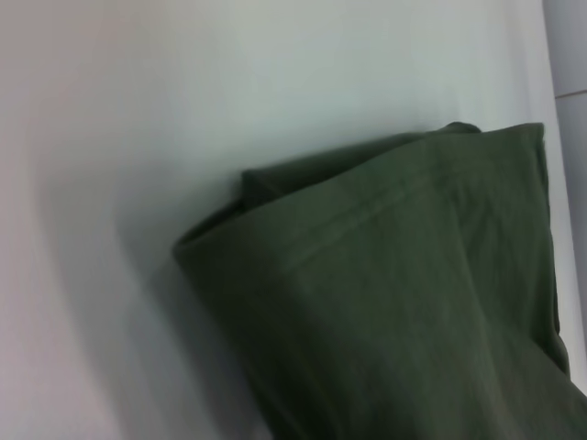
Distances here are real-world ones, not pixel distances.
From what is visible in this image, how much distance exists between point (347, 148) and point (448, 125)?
0.136 meters

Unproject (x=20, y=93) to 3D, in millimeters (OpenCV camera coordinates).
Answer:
(-64, -31, 135)

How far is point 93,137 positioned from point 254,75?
0.077m

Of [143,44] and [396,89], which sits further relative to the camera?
[396,89]

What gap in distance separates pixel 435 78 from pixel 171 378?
0.272m

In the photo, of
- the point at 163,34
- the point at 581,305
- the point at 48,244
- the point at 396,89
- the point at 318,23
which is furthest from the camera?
the point at 581,305

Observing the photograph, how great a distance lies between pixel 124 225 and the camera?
0.157 meters

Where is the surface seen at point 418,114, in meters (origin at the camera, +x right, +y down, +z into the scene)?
(0.078, -0.065, 0.332)

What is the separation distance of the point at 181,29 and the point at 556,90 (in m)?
0.646

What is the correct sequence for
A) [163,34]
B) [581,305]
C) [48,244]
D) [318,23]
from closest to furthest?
[48,244] < [163,34] < [318,23] < [581,305]

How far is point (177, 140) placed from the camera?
174mm

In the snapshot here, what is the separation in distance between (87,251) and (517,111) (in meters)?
0.480

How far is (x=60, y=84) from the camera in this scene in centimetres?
14.4

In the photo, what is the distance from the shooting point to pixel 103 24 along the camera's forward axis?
156 millimetres

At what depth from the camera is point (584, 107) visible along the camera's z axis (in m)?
0.685

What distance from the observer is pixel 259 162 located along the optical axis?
20.6cm

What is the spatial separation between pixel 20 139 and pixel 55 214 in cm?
2.0

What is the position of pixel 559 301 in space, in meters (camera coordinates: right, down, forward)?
(0.283, 0.081, 0.587)

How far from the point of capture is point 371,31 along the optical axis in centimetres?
29.2

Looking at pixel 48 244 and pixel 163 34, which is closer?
pixel 48 244

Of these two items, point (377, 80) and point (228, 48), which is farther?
point (377, 80)

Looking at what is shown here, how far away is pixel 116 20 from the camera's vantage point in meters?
0.160

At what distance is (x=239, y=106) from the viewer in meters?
0.200
